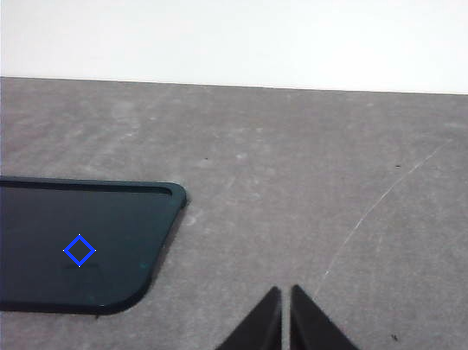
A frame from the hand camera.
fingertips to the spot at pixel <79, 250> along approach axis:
17 cm
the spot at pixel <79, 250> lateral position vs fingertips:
left by 16 cm
